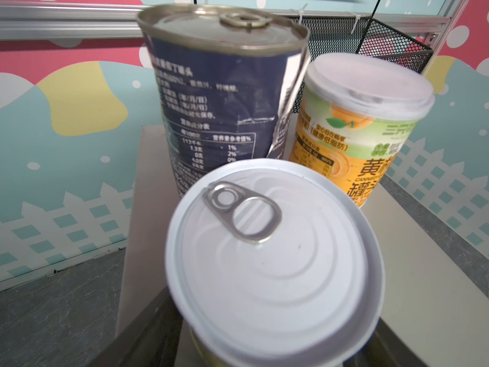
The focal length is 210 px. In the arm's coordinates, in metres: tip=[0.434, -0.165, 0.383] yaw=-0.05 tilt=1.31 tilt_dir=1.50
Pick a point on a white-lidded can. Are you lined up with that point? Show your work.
White-lidded can: pixel (276, 270)
Spot straight below the gripper: (256, 295)
Offset right in the image ≈ 0.003 m
Offset up in the image ≈ -0.006 m (as if seen from straight overhead; perspective puts the point's pixel above the landing spot)
Image right, in the arm's axes = (cos(yaw), sin(yaw)) = (cos(-0.05), sin(-0.05)) = (0.999, -0.050)
Image up, in the arm's axes = (-sin(yaw), cos(yaw)) = (0.050, 0.999)
Move = offset right * image right + offset up * image up = 0.003 * (0.999, -0.050) + (-0.006) * (0.050, 0.999) = (0.003, -0.006) m
New position = tip + move = (0.434, -0.165) + (0.003, -0.006) = (0.437, -0.171) m
Distance to move = sqrt(0.003^2 + (-0.006)^2) = 0.007 m
Lined up (within 0.02 m)? 0.007 < 0.02, so yes
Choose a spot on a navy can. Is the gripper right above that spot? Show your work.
Navy can: pixel (231, 56)
Spot straight below the gripper: (256, 295)
Offset right in the image ≈ -0.016 m
Offset up in the image ≈ 0.043 m
Image right, in the arm's axes = (cos(yaw), sin(yaw)) = (cos(-0.05), sin(-0.05)) = (0.999, -0.050)
Image up, in the arm's axes = (-sin(yaw), cos(yaw)) = (0.050, 0.999)
Move = offset right * image right + offset up * image up = -0.016 * (0.999, -0.050) + 0.043 * (0.050, 0.999) = (-0.014, 0.044) m
New position = tip + move = (0.434, -0.165) + (-0.014, 0.044) = (0.420, -0.121) m
Distance to move = sqrt((-0.014)^2 + 0.044^2) = 0.046 m
Lined up (within 0.02 m)? 0.046 >= 0.02, so no
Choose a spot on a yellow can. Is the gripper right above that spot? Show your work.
Yellow can: pixel (367, 100)
Spot straight below the gripper: (256, 295)
Offset right in the image ≈ 0.053 m
Offset up in the image ≈ 0.068 m
Image right, in the arm's axes = (cos(yaw), sin(yaw)) = (cos(-0.05), sin(-0.05)) = (0.999, -0.050)
Image up, in the arm's axes = (-sin(yaw), cos(yaw)) = (0.050, 0.999)
Move = offset right * image right + offset up * image up = 0.053 * (0.999, -0.050) + 0.068 * (0.050, 0.999) = (0.056, 0.065) m
New position = tip + move = (0.434, -0.165) + (0.056, 0.065) = (0.490, -0.100) m
Distance to move = sqrt(0.056^2 + 0.065^2) = 0.086 m
Lined up (within 0.02 m)? 0.086 >= 0.02, so no
